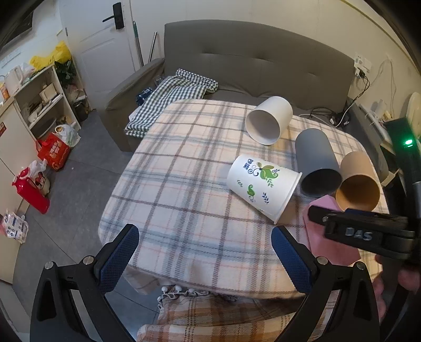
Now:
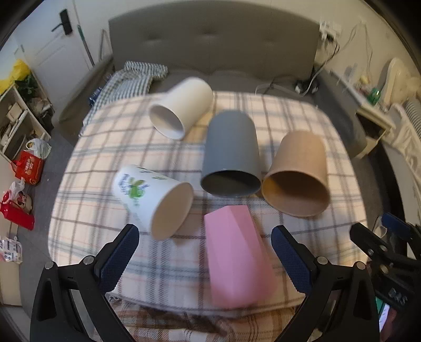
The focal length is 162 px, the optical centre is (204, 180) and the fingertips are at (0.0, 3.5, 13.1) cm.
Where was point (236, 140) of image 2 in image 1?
[326, 151]
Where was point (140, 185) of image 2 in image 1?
[272, 168]
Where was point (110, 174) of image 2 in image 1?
[202, 162]
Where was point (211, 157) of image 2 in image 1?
[307, 160]
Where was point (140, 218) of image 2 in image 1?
[271, 197]
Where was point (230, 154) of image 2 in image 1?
[326, 159]
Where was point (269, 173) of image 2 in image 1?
[345, 178]
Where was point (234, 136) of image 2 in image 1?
[324, 148]
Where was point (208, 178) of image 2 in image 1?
[309, 175]
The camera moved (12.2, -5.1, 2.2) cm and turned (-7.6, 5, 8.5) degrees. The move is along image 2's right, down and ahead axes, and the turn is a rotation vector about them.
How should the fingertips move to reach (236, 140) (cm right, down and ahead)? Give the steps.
Same point in image 1: (326, 151)
Lens distortion: too large to triangulate
Estimated depth ≈ 17.5 cm
Right of the camera ≈ 3.6 cm
Down from the camera ≈ -4.4 cm
From the fingertips = (right, down, depth) - fingertips = (3.6, -4.4, 17.5) - (0.0, 3.5, 13.1) = (3.6, -7.9, 4.4) cm
Between the fingers? no
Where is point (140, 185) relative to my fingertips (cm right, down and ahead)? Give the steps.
Same point in image 1: (272, 168)
Lens distortion: small
Corrected for the turn = (272, 168) rotated by (7.6, -5, -8.5) degrees = (253, 138)
Shift in x = 253 - 140 = 113 px
Pixels from centre = 253 - 204 = 49 px
Depth = (focal length × move right - pixels from centre × move ahead) / shift = (162 × 12.2 - 49 × 2.2) / 113 = (1976.4 - 107.8) / 113 = 1868.6 / 113 = 16.5 cm
Right of the camera ≈ -6.9 cm
Down from the camera ≈ 0.5 cm
From the fingertips = (right, down, depth) - fingertips = (-6.9, 0.5, 16.5) - (0.0, 3.5, 13.1) = (-6.9, -3.0, 3.4) cm
Between the fingers? no
